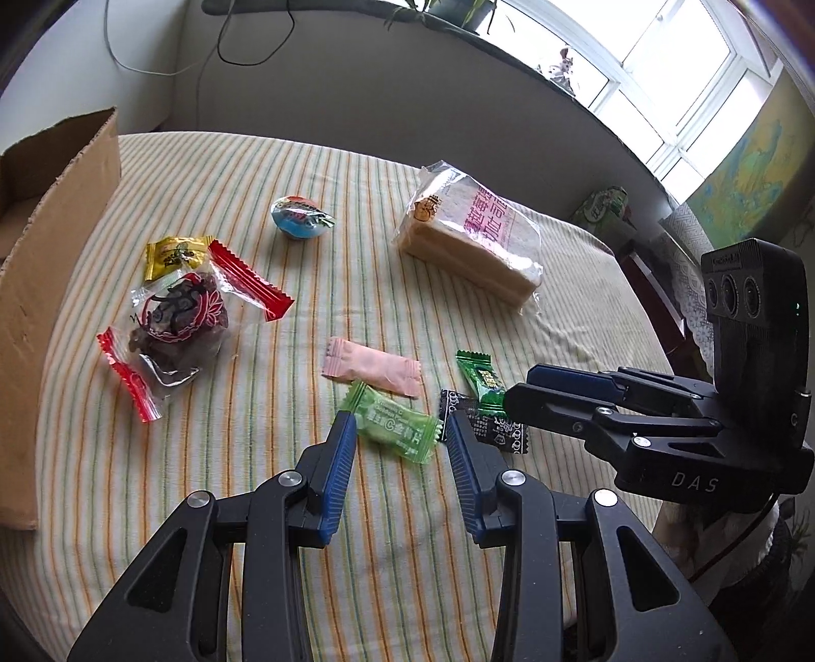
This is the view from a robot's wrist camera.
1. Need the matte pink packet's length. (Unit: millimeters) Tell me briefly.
I'd guess 50 millimeters.
